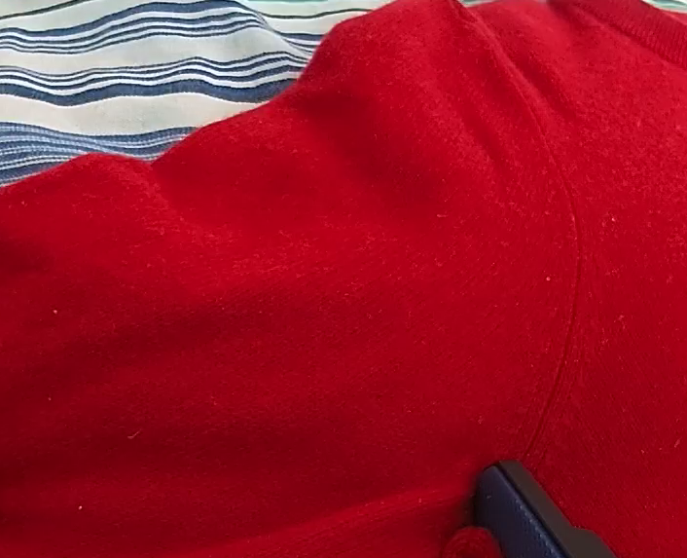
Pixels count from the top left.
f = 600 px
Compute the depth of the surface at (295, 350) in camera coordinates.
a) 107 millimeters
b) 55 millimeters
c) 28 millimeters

a)

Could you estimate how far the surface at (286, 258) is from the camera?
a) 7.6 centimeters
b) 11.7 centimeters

b)

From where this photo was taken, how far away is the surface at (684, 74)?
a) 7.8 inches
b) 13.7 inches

a)

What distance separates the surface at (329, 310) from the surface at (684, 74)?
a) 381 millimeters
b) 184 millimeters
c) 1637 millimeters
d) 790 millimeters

b)

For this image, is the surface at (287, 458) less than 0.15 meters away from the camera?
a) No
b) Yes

b)

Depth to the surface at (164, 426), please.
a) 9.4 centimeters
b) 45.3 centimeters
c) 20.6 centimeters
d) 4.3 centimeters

a)

